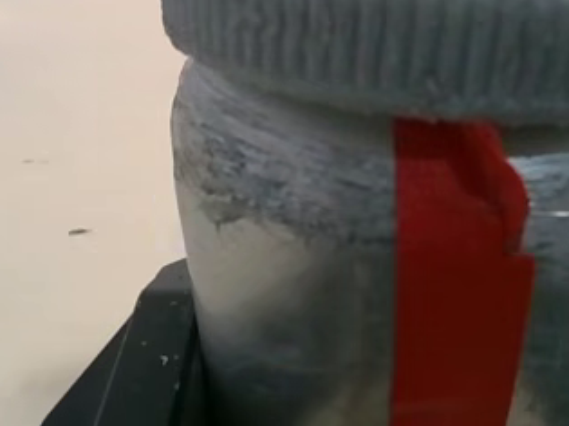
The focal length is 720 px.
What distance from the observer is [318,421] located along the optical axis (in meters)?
0.061

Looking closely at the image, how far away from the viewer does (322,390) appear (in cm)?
6.0

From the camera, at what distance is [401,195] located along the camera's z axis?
5.4 cm

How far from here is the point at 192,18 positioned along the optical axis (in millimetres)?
58

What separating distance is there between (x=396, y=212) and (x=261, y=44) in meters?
0.016

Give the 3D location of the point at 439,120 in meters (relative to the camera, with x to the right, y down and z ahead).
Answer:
(0.012, -0.007, 0.053)

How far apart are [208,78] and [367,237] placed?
1.9 centimetres

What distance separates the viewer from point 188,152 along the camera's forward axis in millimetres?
62

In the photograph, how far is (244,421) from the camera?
67 mm

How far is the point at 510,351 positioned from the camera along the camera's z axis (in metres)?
0.056

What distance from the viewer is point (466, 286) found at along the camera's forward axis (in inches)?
2.15

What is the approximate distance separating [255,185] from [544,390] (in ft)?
0.097

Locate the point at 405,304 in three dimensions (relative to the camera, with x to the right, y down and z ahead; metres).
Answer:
(0.010, 0.007, 0.056)

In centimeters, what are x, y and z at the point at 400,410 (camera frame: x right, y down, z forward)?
(1.0, 1.7, 5.9)

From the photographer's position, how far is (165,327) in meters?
0.072
